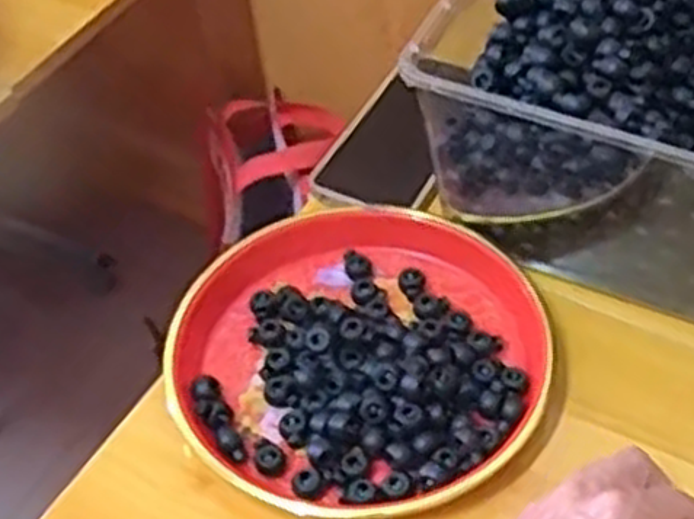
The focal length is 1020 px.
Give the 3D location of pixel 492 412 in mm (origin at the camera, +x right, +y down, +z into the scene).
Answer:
(82, 86, 565)

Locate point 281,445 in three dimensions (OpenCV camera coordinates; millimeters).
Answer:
(-36, 104, 569)

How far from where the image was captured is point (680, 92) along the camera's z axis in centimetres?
60.1

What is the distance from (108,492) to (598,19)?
388mm

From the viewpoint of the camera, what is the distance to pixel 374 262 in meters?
0.656

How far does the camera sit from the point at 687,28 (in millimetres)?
635

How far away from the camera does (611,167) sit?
0.545m

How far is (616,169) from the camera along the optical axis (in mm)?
544

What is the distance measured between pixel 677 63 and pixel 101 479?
0.411 meters

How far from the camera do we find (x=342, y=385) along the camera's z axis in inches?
22.96

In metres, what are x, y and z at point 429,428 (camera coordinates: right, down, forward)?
(0.046, 0.093, 0.558)

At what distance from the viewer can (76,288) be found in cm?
120.5

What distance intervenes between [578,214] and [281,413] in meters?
0.210

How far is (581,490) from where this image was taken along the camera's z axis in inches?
18.44

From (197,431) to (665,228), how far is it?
28.2 cm

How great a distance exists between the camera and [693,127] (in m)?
0.607
